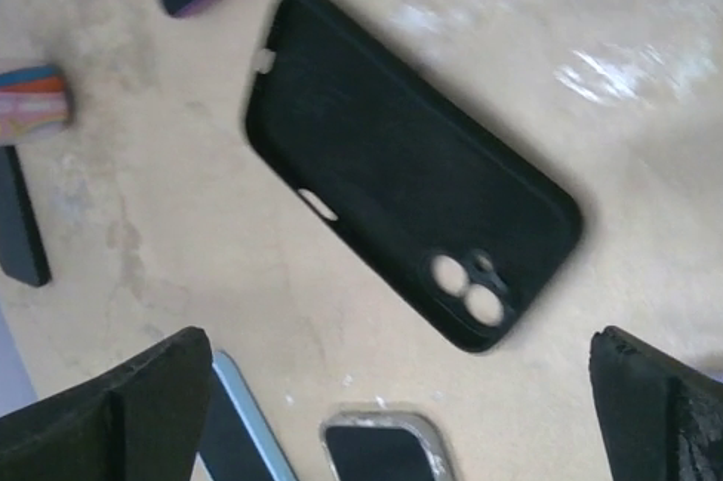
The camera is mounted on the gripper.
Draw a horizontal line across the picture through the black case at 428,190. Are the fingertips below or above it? The fingertips appear below the black case at 428,190 in the picture.
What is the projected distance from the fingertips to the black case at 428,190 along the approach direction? That'd be 0.094 metres.
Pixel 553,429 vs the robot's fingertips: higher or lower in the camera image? In the camera image, pixel 553,429 appears lower than the robot's fingertips.
